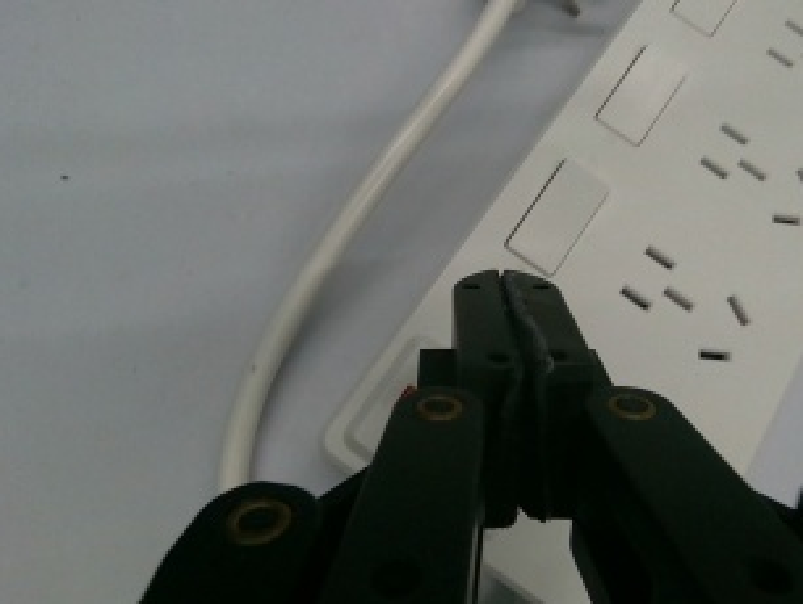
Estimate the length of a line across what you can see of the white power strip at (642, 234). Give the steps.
Actual size ≈ 8.4 cm
Endpoints: (532, 153), (802, 352)
Size in the image = √((802 - 532)² + (352 - 153)²) = 335 px
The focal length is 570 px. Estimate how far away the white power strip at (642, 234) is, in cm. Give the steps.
Distance from the camera = focal length × actual size / size in the image = 570 × 8.4 / 335 = 14.3 cm
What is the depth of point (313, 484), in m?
0.142
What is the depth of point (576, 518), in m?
0.080
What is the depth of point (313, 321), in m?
0.151
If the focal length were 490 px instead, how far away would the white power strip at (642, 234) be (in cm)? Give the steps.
Distance from the camera = focal length × actual size / size in the image = 490 × 8.4 / 335 = 12.3 cm
